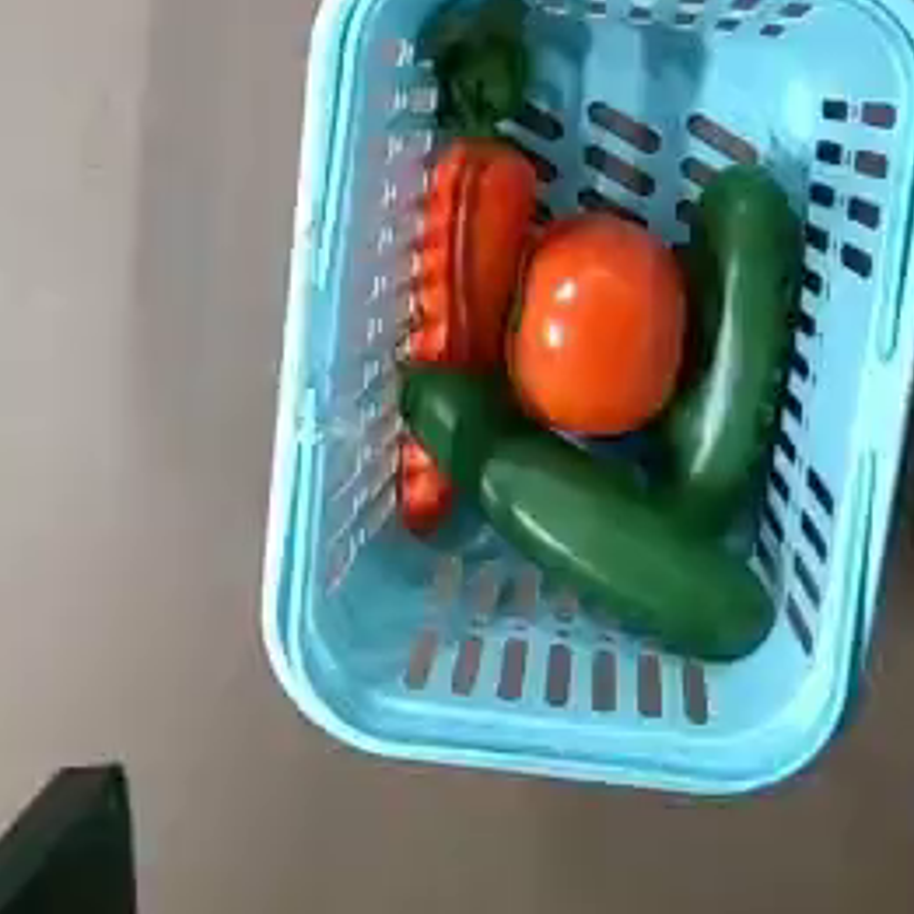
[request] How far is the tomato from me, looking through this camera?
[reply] 0.502 m
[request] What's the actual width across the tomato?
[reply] 0.066 m
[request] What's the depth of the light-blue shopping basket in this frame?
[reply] 0.439 m
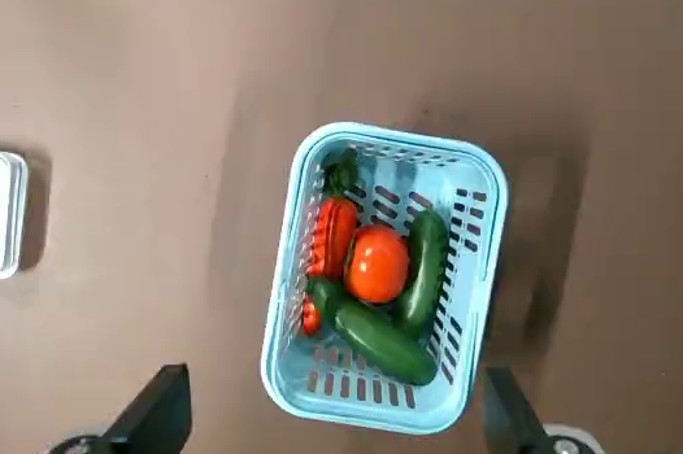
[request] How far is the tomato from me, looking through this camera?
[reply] 0.534 m
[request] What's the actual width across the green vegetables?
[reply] 0.045 m
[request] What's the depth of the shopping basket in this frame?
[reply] 0.491 m
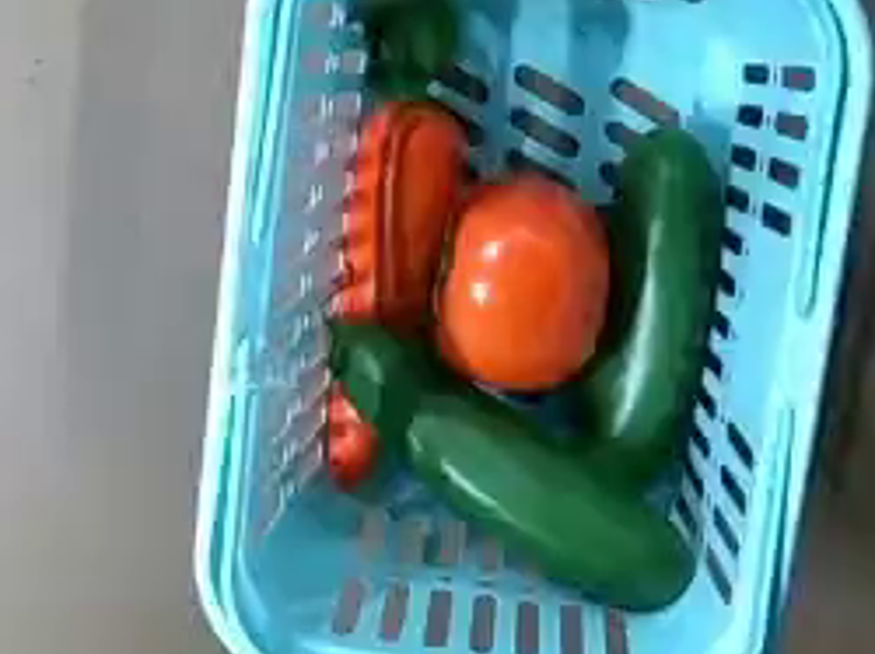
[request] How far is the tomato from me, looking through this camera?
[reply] 0.514 m
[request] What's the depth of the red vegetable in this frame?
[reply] 0.544 m
